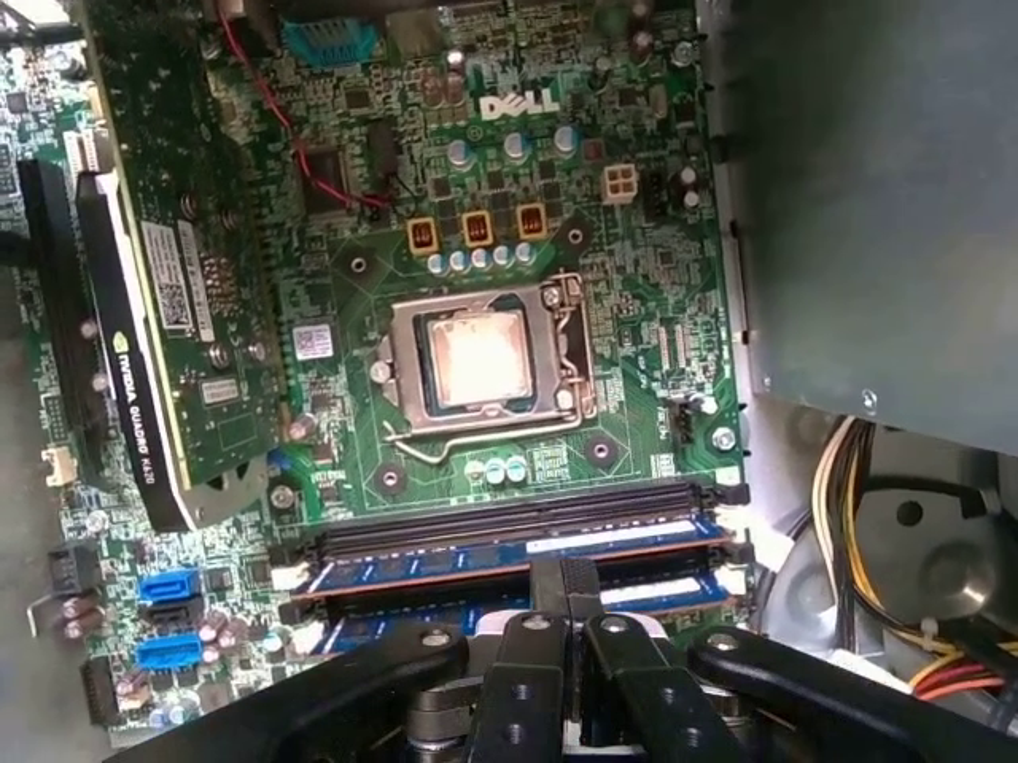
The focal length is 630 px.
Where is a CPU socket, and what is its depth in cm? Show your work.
Pixel: (482, 361)
Edges: (377, 384), (589, 347)
Apparent size = sqrt((589 - 377)^2 + (384 - 347)^2) = 215 px
True size ≈ 7.5 cm
Depth = focal length * true size / apparent size = 630 * 7.5 / 215 = 22.0 cm
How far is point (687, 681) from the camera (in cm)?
9.1
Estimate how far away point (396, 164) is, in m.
0.211
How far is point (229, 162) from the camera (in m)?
0.200
